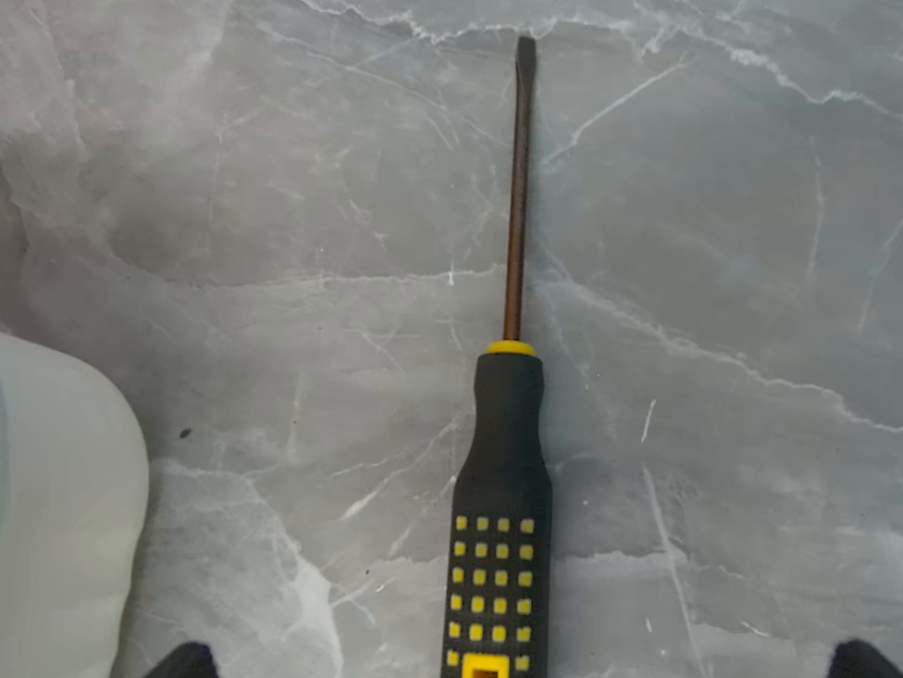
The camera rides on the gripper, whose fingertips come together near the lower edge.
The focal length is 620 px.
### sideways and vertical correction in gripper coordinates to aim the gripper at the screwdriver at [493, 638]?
It's 0.009 m left and 0.038 m down in the gripper's frame.

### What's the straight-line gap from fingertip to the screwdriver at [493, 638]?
0.053 m, roughly.

